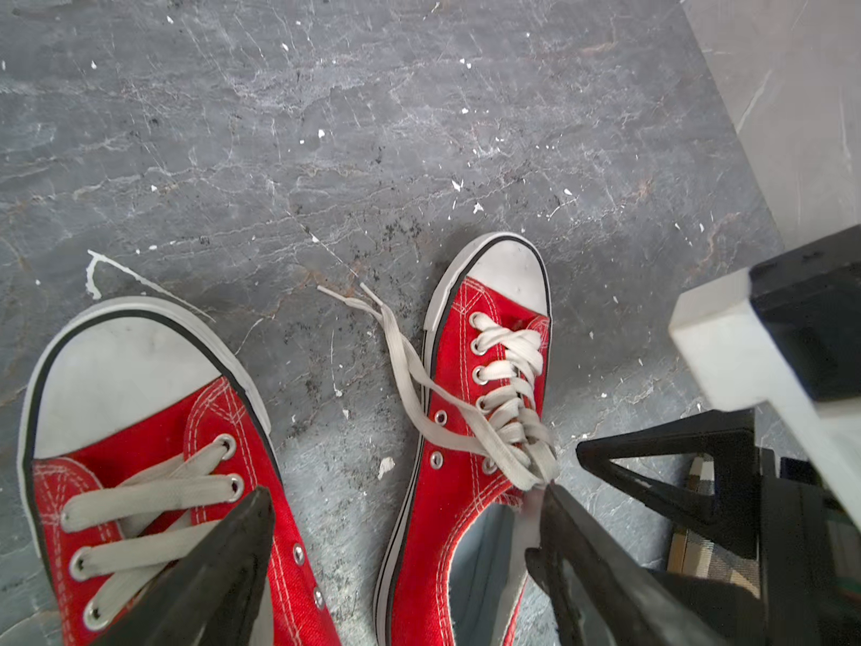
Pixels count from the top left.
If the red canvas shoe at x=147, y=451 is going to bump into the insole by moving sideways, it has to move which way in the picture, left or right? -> Right
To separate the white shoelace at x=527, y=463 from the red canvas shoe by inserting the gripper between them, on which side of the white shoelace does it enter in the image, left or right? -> Left
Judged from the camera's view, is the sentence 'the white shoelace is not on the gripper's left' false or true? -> True
